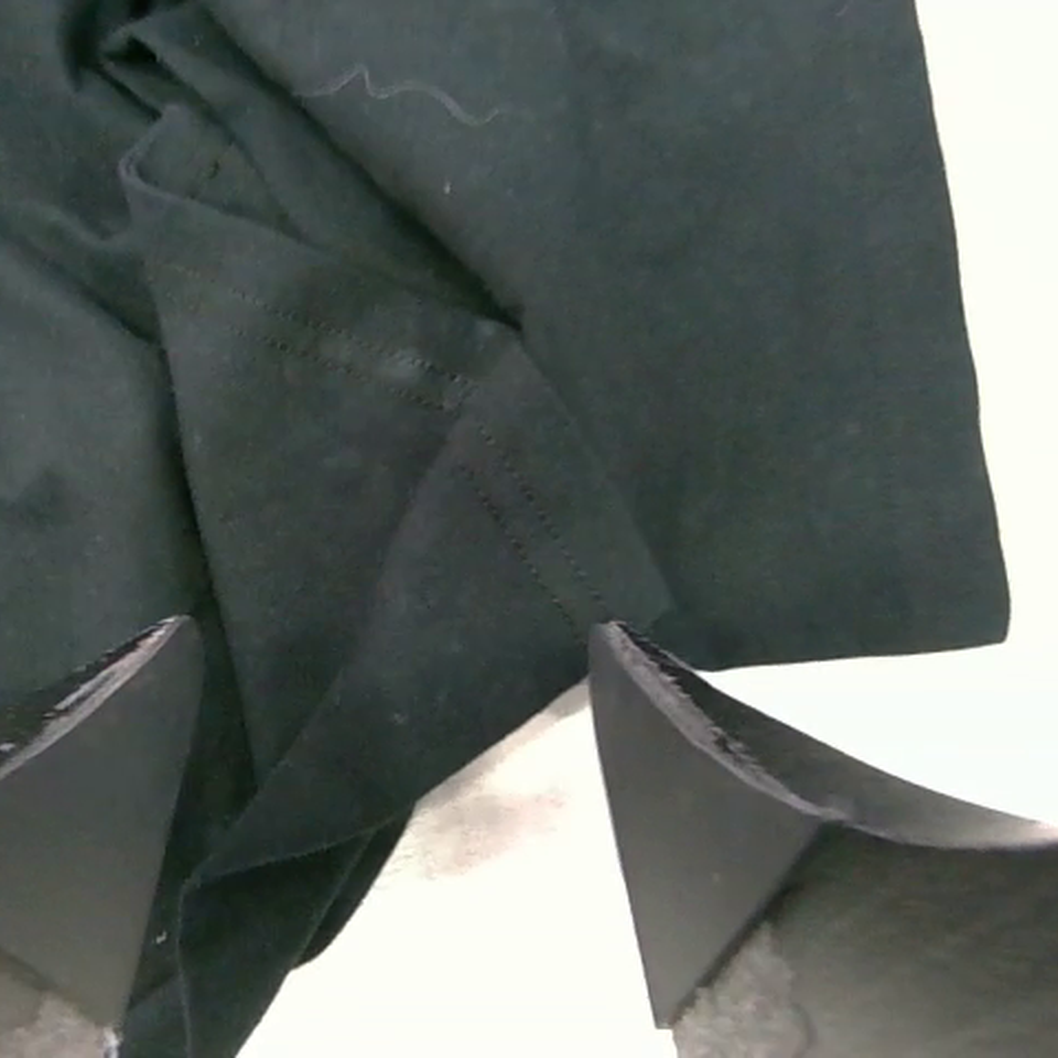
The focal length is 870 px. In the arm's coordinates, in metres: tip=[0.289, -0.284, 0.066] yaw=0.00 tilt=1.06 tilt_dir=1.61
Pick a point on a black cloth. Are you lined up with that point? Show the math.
Black cloth: at (402, 342)
Where the gripper would land if lowered vertically: (400, 640)
Gap right in the picture ≈ -0.002 m
Gap up in the picture ≈ 0.063 m
Picture right, in the arm's axes = (cos(yaw), sin(yaw)) = (cos(0.00), sin(0.00)) = (1.000, 0.000)
Picture up, in the arm's axes = (-sin(yaw), cos(yaw)) = (0.000, 1.000)
Move = gap right × picture right + gap up × picture up = -0.002 × (1.000, 0.000) + 0.063 × (0.000, 1.000) = (-0.002, 0.063) m
Target = tip + move = (0.289, -0.284) + (-0.002, 0.063) = (0.287, -0.221) m
Distance to move = √((-0.002)² + 0.063²) = 0.063 m
Lined up (within 0.02 m)? 0.063 ≥ 0.02, so no
